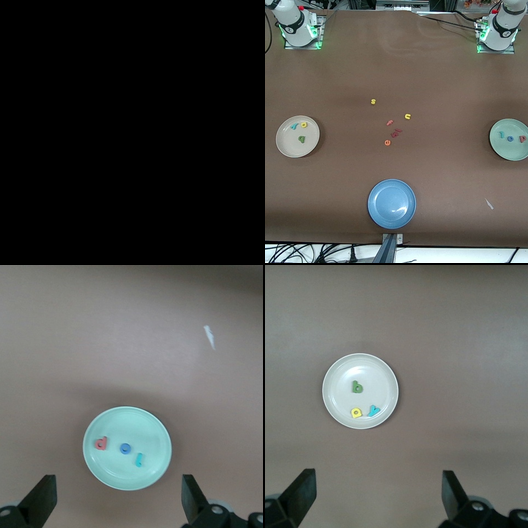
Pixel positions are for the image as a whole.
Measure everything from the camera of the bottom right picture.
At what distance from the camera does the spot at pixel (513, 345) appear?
Approximately 58.0 cm.
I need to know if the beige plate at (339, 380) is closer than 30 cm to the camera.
no
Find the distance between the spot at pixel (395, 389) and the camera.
Roughly 56.6 cm.
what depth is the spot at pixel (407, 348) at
Close to 57.7 cm.
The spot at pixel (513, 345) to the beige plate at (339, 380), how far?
Straight line: 48.1 cm.
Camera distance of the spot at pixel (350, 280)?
It's about 55.7 cm away.
